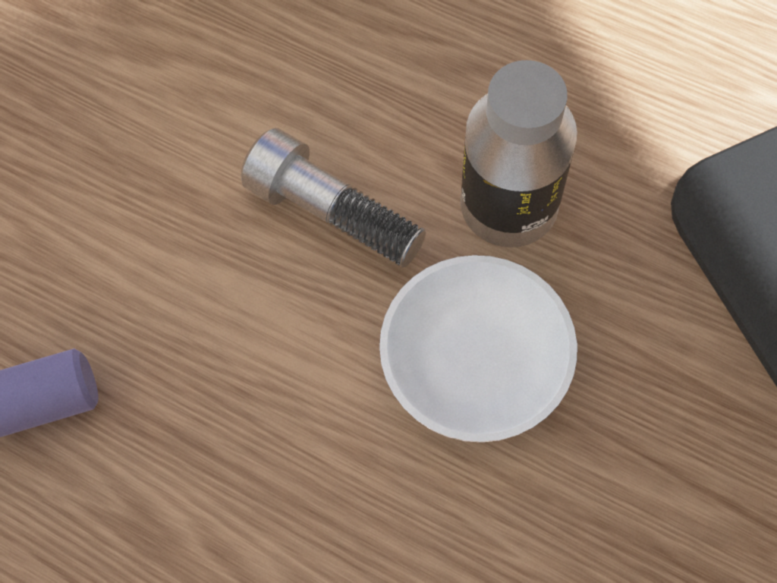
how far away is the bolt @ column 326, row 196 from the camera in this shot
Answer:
48.7cm
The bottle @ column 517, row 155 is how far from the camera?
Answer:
43.7cm
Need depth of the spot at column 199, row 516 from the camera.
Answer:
46.0cm
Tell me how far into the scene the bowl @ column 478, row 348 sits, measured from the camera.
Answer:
48.1cm
